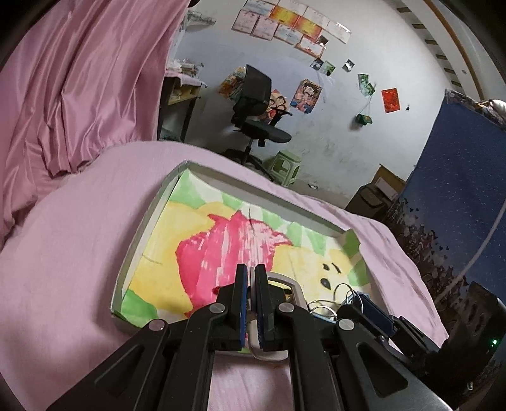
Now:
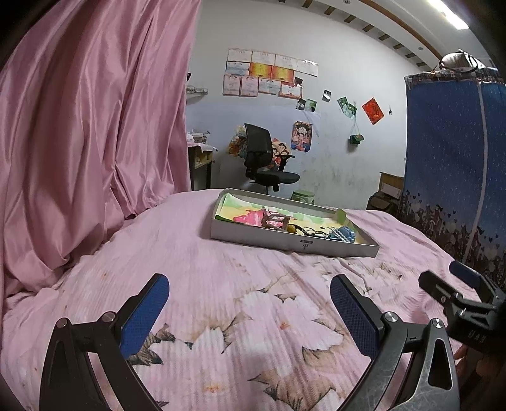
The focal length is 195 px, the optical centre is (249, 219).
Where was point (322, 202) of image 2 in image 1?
[307, 171]
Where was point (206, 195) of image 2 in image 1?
[155, 163]
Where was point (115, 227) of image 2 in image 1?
[26, 206]
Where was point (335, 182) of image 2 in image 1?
[326, 154]
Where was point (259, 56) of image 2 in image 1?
[288, 3]
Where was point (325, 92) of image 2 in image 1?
[348, 61]
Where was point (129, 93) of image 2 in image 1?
[105, 5]
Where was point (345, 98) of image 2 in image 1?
[366, 76]
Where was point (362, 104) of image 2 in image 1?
[382, 89]
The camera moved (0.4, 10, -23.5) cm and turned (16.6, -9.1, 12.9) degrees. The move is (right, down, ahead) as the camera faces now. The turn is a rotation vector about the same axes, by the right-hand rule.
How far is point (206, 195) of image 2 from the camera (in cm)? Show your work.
Same point in image 1: (155, 163)
Lens distortion: too large to triangulate
Depth by eye ≈ 59.3 cm
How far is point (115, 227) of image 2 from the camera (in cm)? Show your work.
Same point in image 1: (26, 206)
Lens distortion: too large to triangulate
Depth by eye ≈ 45.3 cm
